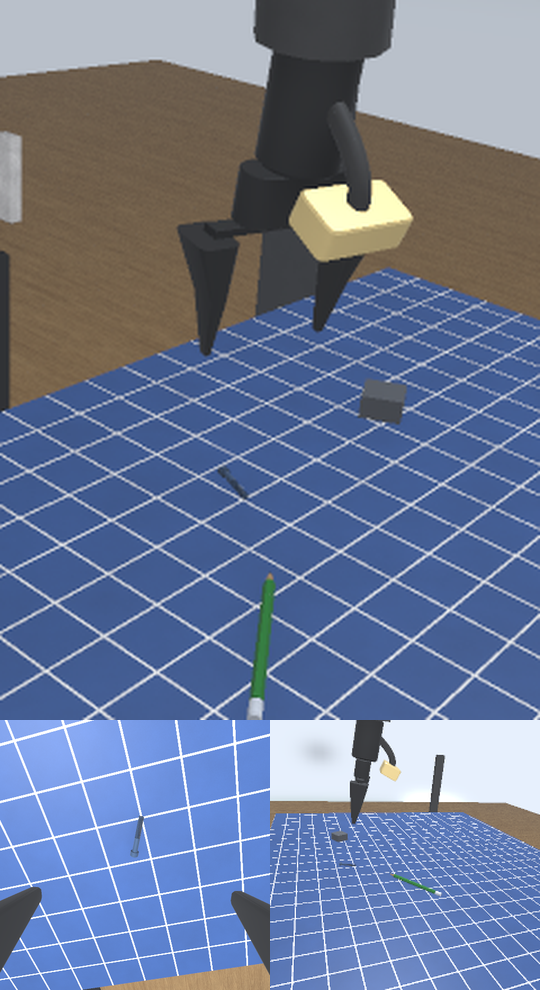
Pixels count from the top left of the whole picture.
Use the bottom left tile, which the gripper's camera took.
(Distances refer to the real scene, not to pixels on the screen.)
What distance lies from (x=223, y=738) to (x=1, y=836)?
0.696 ft

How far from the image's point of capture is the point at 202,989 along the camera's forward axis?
5.259ft

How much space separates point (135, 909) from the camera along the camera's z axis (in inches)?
10.43

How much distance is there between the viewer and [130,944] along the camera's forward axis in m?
0.287

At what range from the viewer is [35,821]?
0.224 meters

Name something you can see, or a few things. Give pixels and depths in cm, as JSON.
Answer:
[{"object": "bolt", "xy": [137, 837], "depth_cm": 22.3}]

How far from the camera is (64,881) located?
0.251 m

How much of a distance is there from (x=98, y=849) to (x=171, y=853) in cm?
7.0

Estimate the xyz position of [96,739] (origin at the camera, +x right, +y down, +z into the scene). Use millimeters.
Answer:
(-30, -91, 194)

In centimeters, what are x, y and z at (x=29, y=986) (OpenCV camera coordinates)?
(-13.8, 17.2, 32.1)

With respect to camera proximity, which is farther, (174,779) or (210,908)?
(210,908)

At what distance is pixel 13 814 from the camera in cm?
22.1

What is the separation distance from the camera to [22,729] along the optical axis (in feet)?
0.628

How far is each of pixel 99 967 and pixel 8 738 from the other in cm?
26.2

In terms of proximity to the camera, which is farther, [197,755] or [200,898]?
[200,898]

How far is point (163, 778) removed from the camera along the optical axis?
206 mm

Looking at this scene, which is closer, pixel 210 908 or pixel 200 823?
pixel 200 823

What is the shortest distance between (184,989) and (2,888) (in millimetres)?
1655
